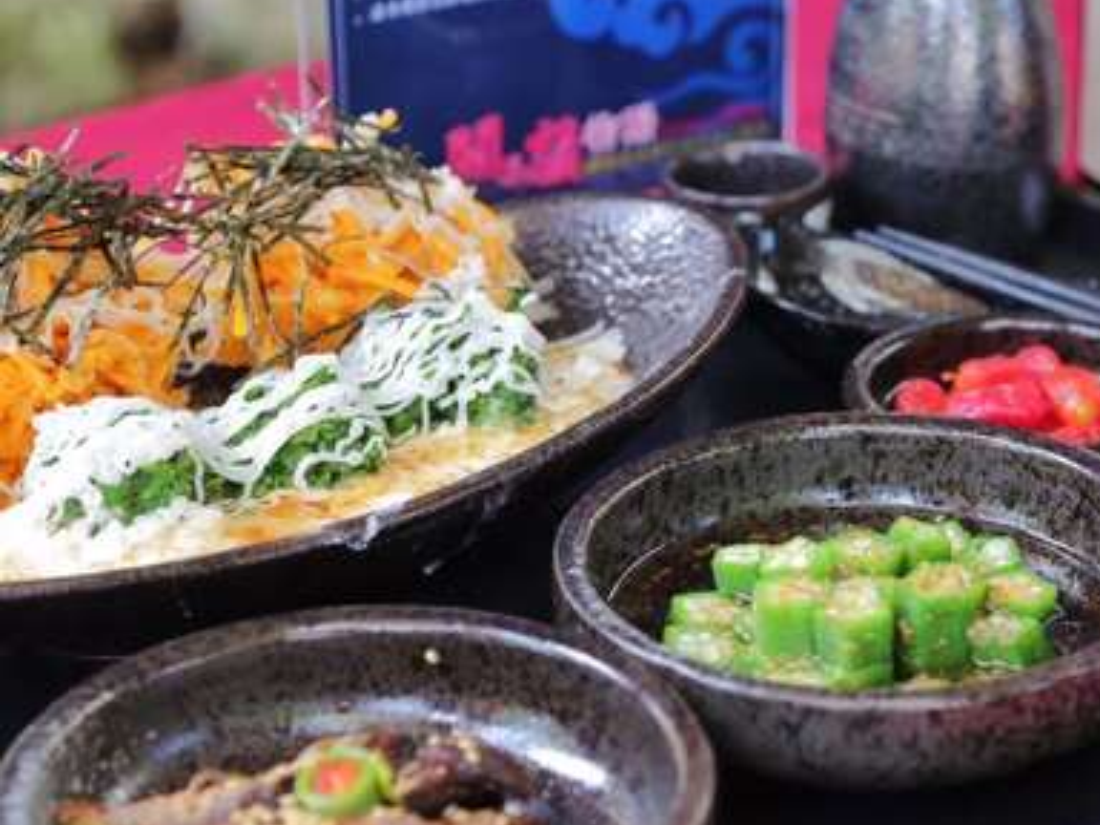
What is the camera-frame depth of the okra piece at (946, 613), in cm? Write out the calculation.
Edges: (940, 562), (941, 678)
Actual size parallel to the image plane: about 2.6 cm
Size in the image = sqrt((941 - 940)^2 + (678 - 562)^2) = 116 px
Focal length: about 1980 px
Distance = focal length * actual size / size in the image = 1980 * 2.6 / 116 = 44.4 cm
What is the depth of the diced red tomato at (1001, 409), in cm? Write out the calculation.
Edges: (947, 396), (1055, 414)
Actual size parallel to the image plane: about 3.1 cm
Size in the image = sqrt((1055 - 947)^2 + (414 - 396)^2) = 109 px
Distance = focal length * actual size / size in the image = 1980 * 3.1 / 109 = 56.3 cm
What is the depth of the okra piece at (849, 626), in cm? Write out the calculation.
Edges: (854, 577), (854, 688)
Actual size parallel to the image plane: about 2.4 cm
Size in the image = 688 - 577 = 111 px
Distance = focal length * actual size / size in the image = 1980 * 2.4 / 111 = 42.8 cm
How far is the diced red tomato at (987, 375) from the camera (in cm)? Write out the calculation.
Edges: (950, 378), (1024, 366)
Actual size parallel to the image plane: about 2.2 cm
Size in the image = sqrt((1024 - 950)^2 + (378 - 366)^2) = 75 px
Distance = focal length * actual size / size in the image = 1980 * 2.2 / 75 = 58.1 cm
